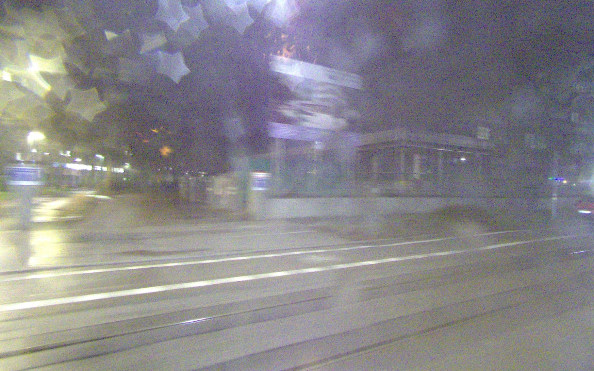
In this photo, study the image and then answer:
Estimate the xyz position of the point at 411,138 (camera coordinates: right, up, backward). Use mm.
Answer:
(9375, 3723, -27225)

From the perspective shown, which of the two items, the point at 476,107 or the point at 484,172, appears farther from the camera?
the point at 484,172

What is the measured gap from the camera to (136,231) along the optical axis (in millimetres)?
9946

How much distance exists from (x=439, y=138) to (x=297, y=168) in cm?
1614

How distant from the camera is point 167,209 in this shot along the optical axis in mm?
16450

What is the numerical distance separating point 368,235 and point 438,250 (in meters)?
2.90

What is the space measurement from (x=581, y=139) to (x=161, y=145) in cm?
4607

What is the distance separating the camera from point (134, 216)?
1272 centimetres

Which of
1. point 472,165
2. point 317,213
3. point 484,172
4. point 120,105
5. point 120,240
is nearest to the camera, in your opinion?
point 120,240

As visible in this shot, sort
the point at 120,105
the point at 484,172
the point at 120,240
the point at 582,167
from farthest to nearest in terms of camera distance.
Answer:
the point at 582,167, the point at 120,105, the point at 484,172, the point at 120,240

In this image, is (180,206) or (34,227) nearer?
(34,227)

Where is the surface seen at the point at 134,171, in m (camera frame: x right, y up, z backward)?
(-27.15, 2.25, -56.37)

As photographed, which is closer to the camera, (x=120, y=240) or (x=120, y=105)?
(x=120, y=240)

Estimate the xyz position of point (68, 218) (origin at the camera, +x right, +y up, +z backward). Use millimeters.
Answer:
(-7493, -1046, -11076)

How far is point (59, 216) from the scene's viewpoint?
438 inches

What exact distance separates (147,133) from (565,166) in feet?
173

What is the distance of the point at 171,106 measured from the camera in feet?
126

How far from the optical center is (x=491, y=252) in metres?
7.67

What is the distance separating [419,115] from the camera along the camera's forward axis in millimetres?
29306

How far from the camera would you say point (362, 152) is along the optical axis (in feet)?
126

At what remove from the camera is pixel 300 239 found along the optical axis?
9.60 meters

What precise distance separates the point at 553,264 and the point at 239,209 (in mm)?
11679

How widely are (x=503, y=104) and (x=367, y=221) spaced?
8.36m
